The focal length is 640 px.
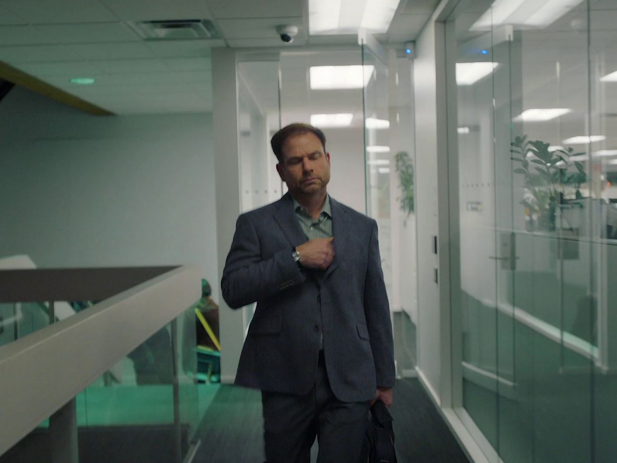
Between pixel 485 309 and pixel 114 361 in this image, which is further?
pixel 485 309

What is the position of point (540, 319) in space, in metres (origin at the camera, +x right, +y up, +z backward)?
(0.97, -0.37, -2.68)

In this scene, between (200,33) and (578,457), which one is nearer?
(578,457)

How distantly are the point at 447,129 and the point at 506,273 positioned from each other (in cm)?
156

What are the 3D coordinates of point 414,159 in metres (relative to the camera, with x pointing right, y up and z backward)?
(0.89, 0.60, -5.37)

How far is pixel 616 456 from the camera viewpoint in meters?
1.95

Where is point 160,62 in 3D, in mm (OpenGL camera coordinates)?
(-1366, 1563, -5934)

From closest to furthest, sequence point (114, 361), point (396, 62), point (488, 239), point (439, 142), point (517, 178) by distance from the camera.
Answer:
point (114, 361) < point (517, 178) < point (488, 239) < point (439, 142) < point (396, 62)

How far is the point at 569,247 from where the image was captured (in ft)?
7.72

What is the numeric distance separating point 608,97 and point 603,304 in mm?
638

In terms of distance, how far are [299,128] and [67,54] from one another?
434 cm

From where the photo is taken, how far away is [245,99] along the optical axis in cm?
574

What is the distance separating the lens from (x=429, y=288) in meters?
4.93

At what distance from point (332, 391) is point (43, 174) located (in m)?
9.23

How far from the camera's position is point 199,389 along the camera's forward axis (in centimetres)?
529

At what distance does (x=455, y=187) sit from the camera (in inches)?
171

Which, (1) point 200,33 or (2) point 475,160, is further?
(1) point 200,33

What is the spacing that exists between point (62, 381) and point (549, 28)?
2089 mm

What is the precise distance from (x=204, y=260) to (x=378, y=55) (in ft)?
19.3

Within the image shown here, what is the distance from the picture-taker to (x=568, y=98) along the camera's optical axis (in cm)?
227

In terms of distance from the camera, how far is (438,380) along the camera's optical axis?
15.3 ft

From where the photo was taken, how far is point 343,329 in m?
1.83

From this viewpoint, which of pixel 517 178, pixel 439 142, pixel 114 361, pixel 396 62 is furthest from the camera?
pixel 396 62
